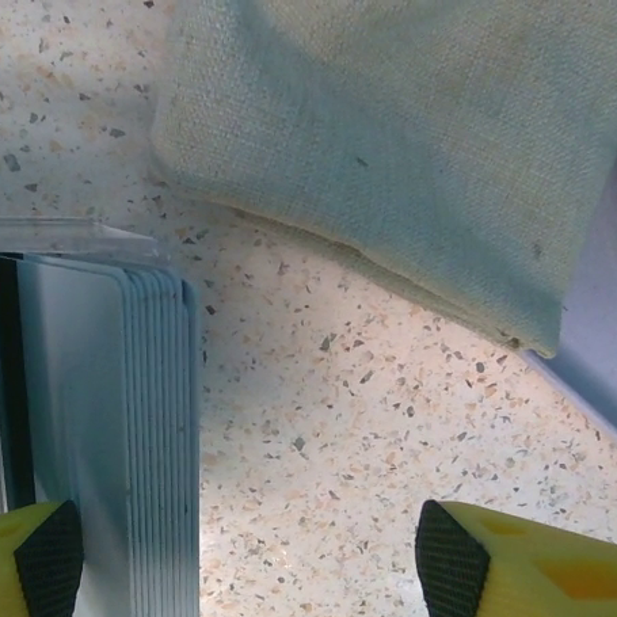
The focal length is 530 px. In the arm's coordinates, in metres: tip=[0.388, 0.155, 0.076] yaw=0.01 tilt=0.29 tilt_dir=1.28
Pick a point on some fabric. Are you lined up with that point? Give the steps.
Fabric: pixel (427, 136)
Going straight down, the gripper lands at: (229, 408)
Offset right in the image: about 0.047 m
Offset up in the image: about 0.073 m
Image right, in the arm's axes = (cos(yaw), sin(yaw)) = (cos(0.01), sin(0.01)) = (1.000, 0.010)
Image up, in the arm's axes = (-sin(yaw), cos(yaw)) = (-0.010, 1.000)
Move = offset right * image right + offset up * image up = 0.047 * (1.000, 0.010) + 0.073 * (-0.010, 1.000) = (0.046, 0.073) m
New position = tip + move = (0.388, 0.155) + (0.046, 0.073) = (0.434, 0.228) m
Length of the move = sqrt(0.046^2 + 0.073^2) = 0.086 m
Lined up (within 0.02 m)? 0.086 >= 0.02, so no
